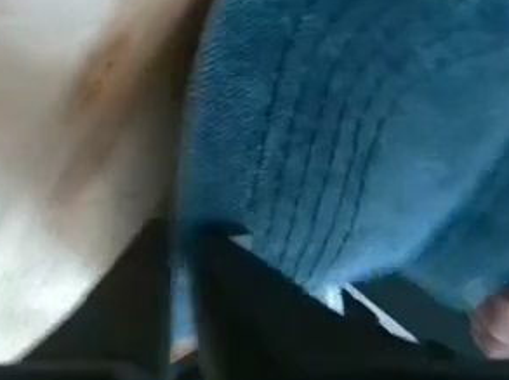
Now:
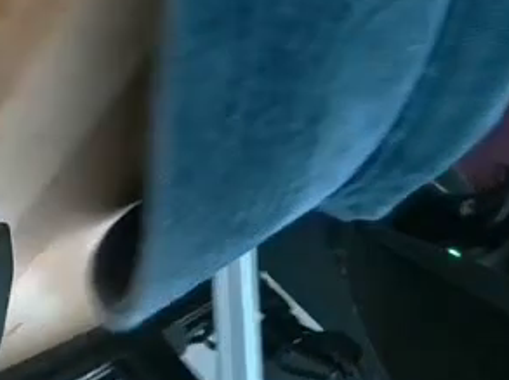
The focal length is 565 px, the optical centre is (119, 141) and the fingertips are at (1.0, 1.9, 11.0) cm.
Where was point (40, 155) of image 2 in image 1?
[132, 207]
